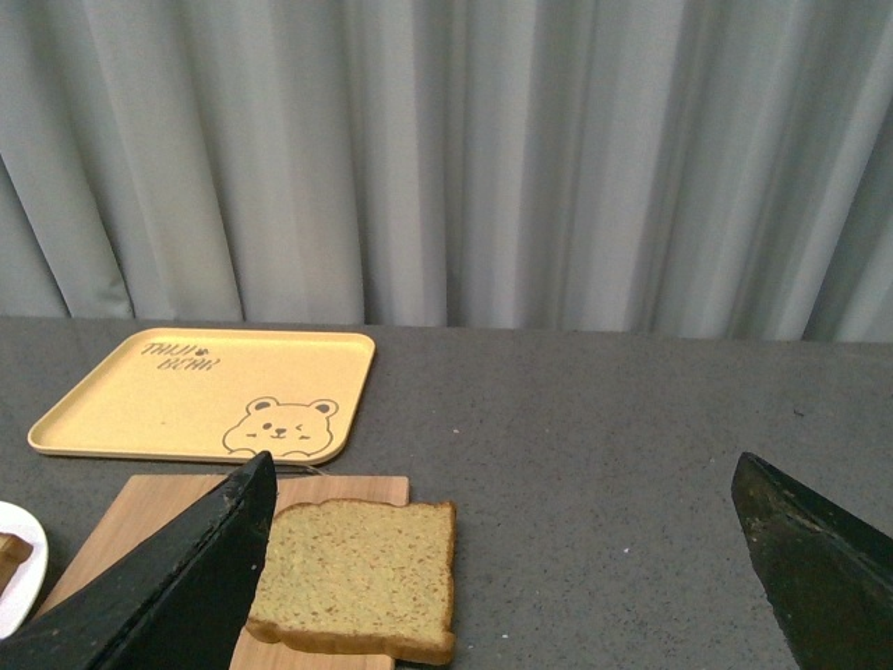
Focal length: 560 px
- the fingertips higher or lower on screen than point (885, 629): higher
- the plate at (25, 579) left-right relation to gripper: left
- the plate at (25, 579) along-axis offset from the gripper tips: 17 centimetres
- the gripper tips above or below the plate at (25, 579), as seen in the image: above
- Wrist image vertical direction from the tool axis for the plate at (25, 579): down
